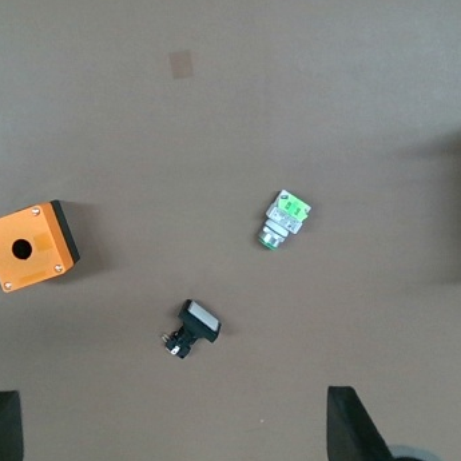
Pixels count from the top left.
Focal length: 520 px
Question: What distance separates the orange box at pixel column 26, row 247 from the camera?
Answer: 54.5 centimeters

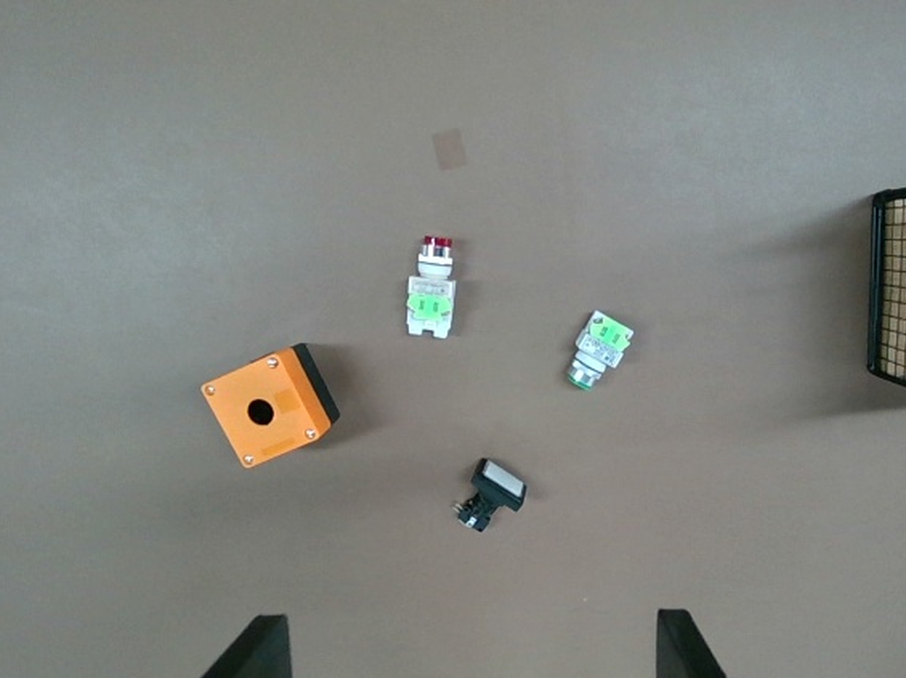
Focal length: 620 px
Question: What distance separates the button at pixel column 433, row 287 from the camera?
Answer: 51.0 centimeters

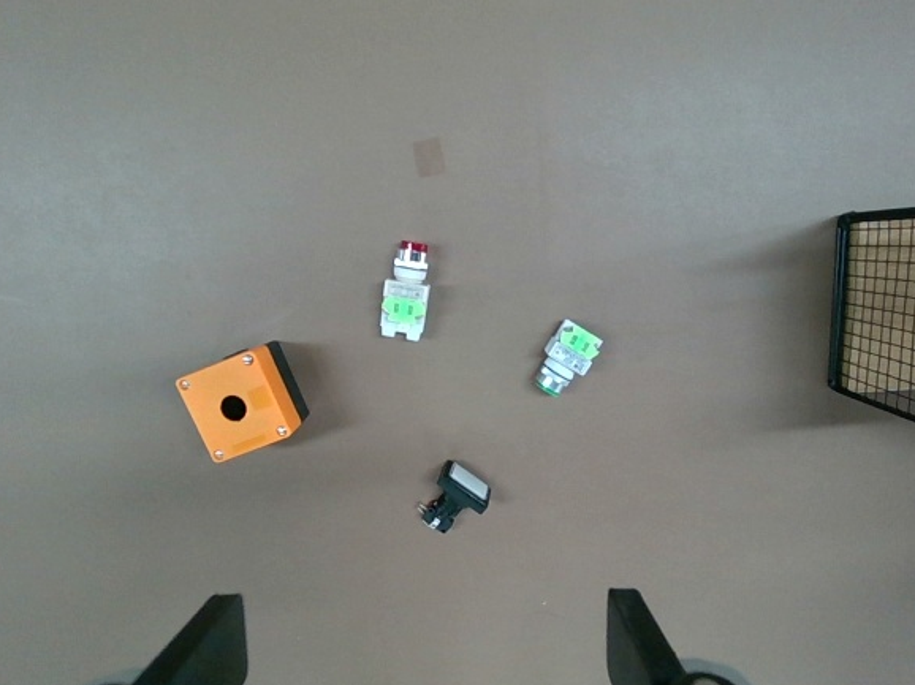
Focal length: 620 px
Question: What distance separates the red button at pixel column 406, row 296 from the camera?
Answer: 51.4 centimeters

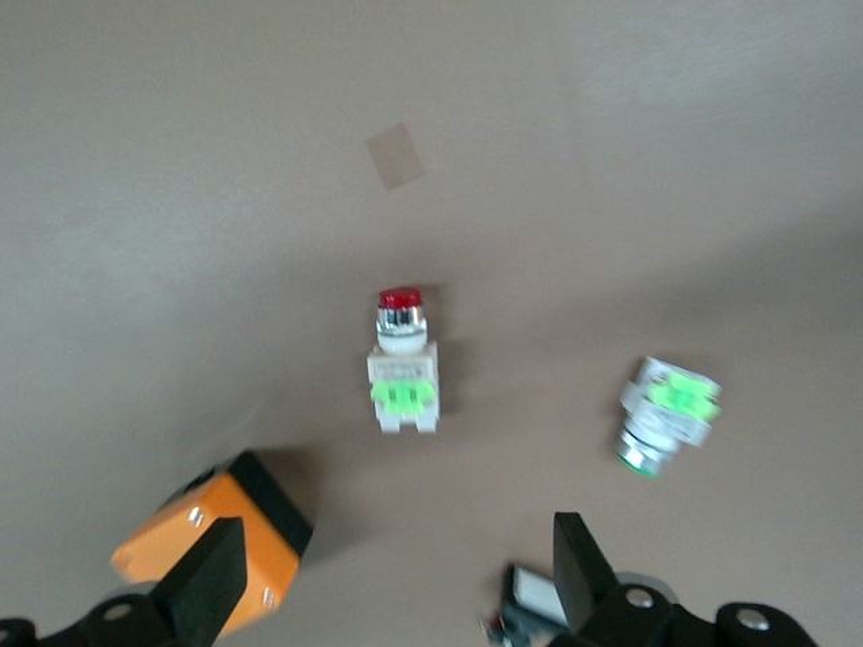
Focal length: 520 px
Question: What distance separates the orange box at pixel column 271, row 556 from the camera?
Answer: 30.8 centimeters

